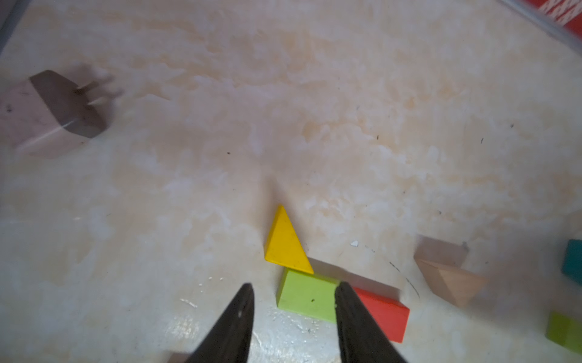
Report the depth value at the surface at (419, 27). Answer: Approximately 22.4 centimeters.
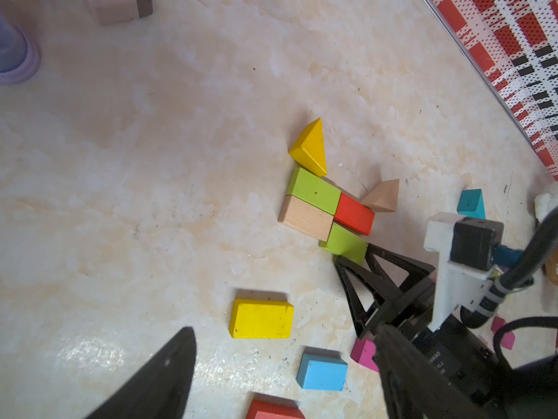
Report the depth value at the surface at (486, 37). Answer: Approximately 44.1 centimeters.
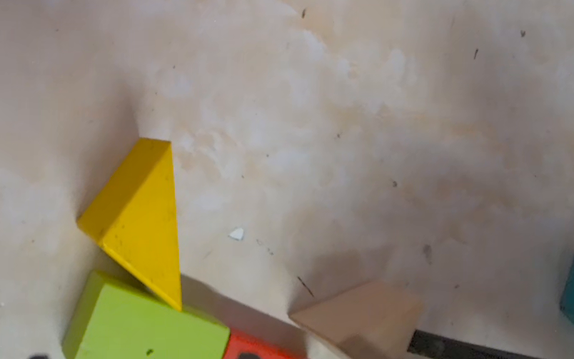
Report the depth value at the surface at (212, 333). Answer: Approximately 20.0 centimeters.
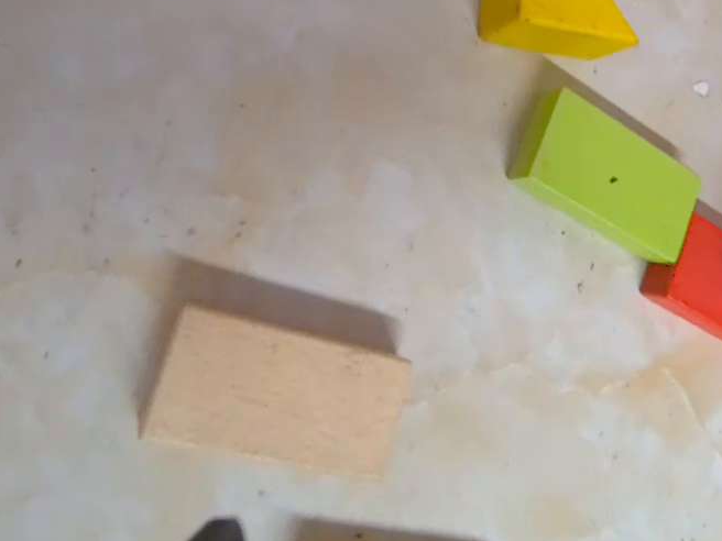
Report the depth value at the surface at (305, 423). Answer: Approximately 19.9 centimeters.
